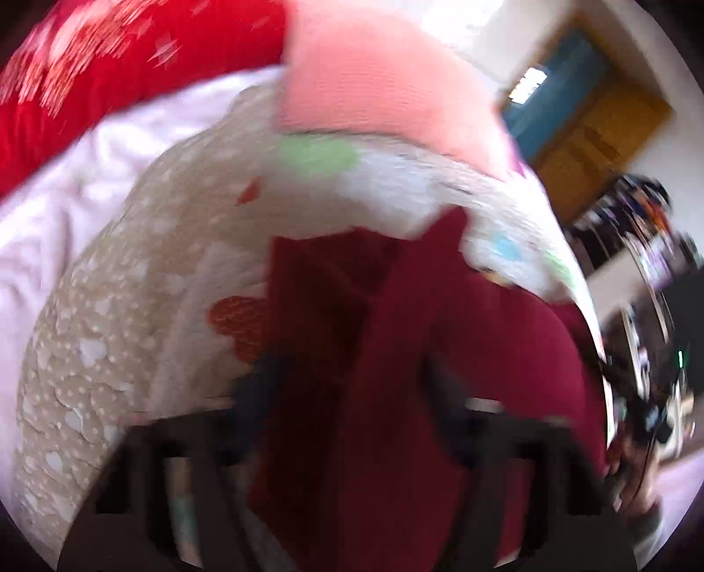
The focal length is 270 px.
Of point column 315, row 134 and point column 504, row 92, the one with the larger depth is point column 504, row 92.
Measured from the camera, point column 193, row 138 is 19.7 centimetres away.
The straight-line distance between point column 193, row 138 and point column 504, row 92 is 268.0 centimetres.
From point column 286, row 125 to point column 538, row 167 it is 316.3 centimetres.
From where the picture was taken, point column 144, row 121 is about 19.2 centimetres away.
